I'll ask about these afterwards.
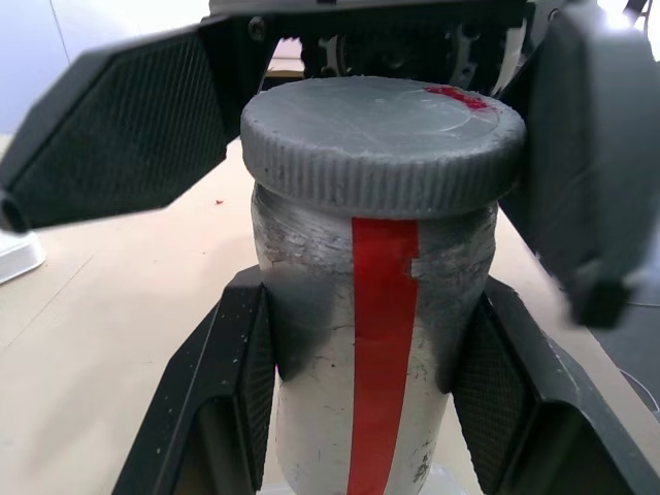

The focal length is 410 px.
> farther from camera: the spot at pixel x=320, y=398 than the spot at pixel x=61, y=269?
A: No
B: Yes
A
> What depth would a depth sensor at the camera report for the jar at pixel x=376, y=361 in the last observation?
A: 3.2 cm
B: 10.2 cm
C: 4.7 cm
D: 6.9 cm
D
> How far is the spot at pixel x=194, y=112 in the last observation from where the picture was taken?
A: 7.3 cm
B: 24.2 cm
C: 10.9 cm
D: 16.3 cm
A
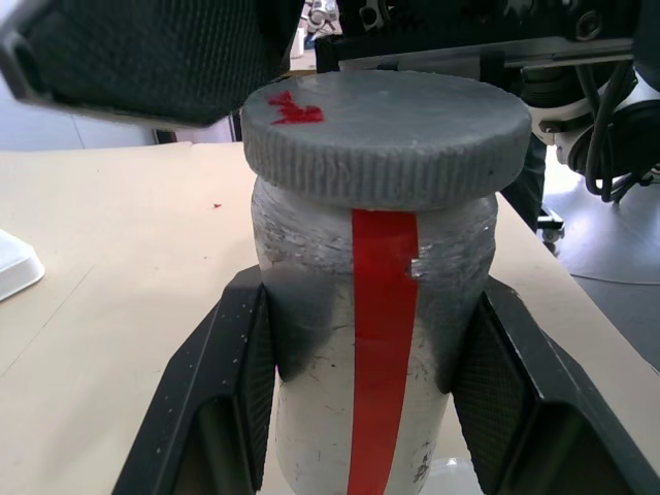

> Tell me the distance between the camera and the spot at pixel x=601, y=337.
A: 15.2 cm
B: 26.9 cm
B
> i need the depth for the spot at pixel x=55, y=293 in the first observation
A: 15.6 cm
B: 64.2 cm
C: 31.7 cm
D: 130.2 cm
C
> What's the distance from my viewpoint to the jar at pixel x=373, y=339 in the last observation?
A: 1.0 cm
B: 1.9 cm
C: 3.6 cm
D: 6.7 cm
D
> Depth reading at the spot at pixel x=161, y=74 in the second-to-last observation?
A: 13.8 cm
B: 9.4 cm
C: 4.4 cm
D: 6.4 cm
D
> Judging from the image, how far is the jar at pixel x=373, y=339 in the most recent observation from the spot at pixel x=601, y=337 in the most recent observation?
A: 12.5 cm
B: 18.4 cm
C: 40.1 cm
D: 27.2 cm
D
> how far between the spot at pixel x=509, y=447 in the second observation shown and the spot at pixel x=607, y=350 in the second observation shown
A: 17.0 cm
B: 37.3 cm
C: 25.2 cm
C
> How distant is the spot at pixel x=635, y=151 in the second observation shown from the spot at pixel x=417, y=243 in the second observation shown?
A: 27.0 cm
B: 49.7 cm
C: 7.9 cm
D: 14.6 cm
A
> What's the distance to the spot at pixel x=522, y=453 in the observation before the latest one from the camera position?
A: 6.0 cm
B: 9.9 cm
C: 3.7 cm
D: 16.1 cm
A
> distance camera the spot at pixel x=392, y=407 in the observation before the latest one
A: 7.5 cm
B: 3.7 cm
A
